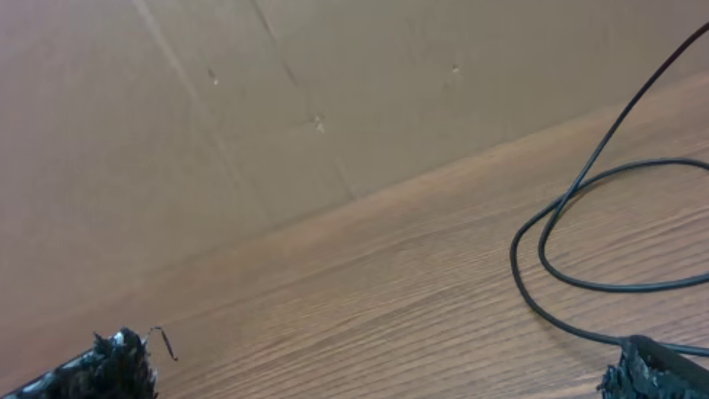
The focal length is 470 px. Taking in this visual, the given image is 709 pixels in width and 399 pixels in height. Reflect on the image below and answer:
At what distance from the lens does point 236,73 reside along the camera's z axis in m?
0.620

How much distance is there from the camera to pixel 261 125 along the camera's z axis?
64.7 cm

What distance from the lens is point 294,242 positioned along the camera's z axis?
638 mm

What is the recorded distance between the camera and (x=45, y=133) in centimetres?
70.4

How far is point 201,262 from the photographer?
729 mm

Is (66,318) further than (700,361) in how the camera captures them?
Yes

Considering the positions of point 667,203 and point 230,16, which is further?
point 230,16

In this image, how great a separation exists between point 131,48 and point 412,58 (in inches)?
14.39

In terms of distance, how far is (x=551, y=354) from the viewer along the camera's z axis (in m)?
0.302

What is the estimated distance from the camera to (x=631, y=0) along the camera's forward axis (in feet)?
1.659

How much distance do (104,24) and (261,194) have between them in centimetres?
29.6

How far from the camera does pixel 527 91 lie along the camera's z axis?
0.569 m

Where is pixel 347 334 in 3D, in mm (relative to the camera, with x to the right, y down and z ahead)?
(-6, 118, 421)

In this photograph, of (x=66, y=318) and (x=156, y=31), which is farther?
(x=66, y=318)

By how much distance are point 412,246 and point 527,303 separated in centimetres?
16.3

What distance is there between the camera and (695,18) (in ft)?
1.646

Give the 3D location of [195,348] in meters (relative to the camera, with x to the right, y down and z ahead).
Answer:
(-0.168, 0.159, 0.521)

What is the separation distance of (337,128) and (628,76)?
0.369 m

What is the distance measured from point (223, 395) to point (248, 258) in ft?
0.842

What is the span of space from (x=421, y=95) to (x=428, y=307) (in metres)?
0.298

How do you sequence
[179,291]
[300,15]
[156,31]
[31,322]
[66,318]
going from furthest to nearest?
[31,322]
[66,318]
[179,291]
[156,31]
[300,15]

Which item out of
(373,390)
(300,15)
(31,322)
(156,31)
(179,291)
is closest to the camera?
(373,390)

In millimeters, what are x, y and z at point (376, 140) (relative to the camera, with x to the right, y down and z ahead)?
(30, -79, 631)
